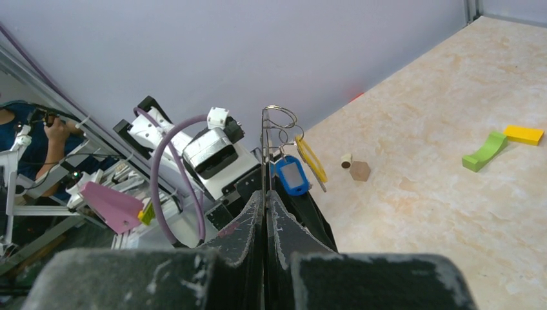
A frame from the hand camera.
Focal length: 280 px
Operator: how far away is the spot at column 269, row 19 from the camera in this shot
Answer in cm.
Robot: Looks like 66.6 centimeters.
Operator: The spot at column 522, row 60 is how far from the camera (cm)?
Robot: The depth is 58.4 centimeters.
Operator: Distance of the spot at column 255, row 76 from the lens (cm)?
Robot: Roughly 73.5 centimeters from the viewpoint.
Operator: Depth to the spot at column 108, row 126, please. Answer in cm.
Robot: It's about 70.6 centimeters away.
